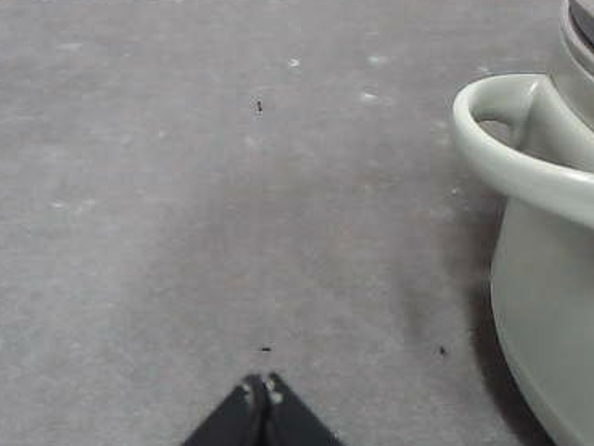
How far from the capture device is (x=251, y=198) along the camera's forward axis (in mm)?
404

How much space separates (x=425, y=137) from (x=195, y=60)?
0.211 metres

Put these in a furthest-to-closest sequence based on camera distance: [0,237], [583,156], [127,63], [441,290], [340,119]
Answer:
[127,63] → [340,119] → [0,237] → [441,290] → [583,156]

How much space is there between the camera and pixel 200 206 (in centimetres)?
39.7

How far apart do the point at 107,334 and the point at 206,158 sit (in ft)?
0.531

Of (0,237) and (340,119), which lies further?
(340,119)

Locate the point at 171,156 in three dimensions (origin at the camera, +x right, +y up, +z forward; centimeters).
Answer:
(-7.7, 4.1, 44.6)

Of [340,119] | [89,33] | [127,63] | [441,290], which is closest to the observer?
[441,290]

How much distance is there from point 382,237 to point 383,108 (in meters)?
0.154

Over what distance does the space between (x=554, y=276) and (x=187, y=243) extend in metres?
0.196

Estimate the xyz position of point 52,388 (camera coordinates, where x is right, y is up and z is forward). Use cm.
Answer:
(-9.7, -6.6, 28.3)

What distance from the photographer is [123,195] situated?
16.03 inches

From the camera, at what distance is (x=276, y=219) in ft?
1.267

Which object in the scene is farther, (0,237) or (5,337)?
(0,237)

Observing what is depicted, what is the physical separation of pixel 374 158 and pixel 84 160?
17.6 cm

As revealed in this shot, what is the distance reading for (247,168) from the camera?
434mm

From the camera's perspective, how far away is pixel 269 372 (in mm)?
292

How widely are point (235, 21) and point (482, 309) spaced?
1.382ft

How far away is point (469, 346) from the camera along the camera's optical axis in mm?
306

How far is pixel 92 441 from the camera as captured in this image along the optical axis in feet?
0.857

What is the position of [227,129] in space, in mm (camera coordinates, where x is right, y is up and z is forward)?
(-45, 61, 476)

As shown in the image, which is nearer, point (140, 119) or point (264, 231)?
point (264, 231)

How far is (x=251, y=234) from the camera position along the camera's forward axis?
14.74 inches
